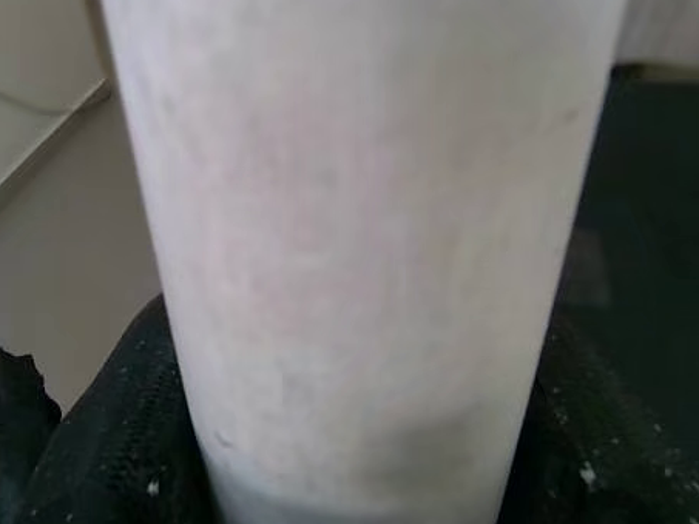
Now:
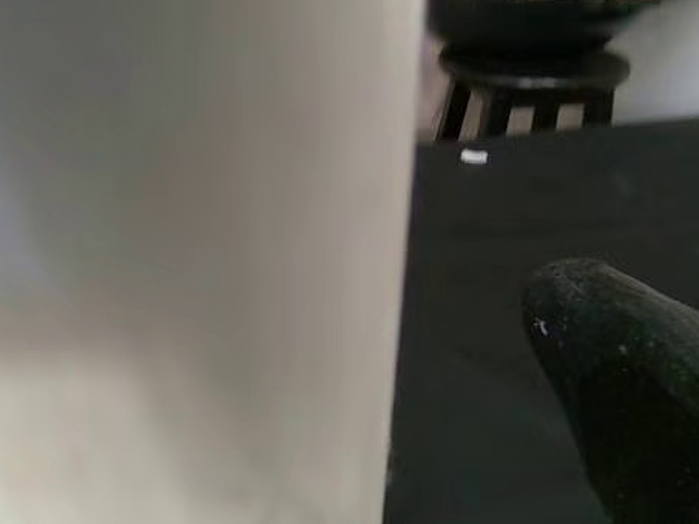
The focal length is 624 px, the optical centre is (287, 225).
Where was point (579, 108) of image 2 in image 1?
out of view
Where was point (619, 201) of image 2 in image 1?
out of view
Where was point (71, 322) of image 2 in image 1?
[589, 138]
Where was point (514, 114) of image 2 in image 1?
out of view
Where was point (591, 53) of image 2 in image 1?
out of view
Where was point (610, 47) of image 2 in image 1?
out of view
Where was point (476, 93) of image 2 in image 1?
out of view
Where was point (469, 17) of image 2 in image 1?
out of view
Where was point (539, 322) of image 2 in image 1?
on the gripper
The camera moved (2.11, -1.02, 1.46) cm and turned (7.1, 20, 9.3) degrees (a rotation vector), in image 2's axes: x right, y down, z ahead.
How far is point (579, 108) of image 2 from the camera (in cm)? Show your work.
Match in image 1: out of view, so can't triangulate
Depth by eye ~ 81.7 cm
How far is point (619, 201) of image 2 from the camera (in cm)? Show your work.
Match in image 1: out of view, so can't triangulate
Depth by eye ~ 46.4 cm
